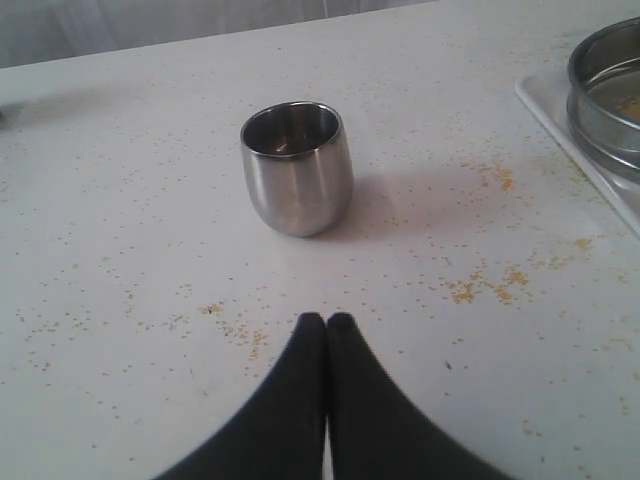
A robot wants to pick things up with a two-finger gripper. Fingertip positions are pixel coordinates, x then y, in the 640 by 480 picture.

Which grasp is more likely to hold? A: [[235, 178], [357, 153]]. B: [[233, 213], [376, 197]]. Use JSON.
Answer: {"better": "A", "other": "slips"}

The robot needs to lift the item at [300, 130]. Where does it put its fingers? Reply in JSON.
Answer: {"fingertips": [[232, 174], [361, 152]]}

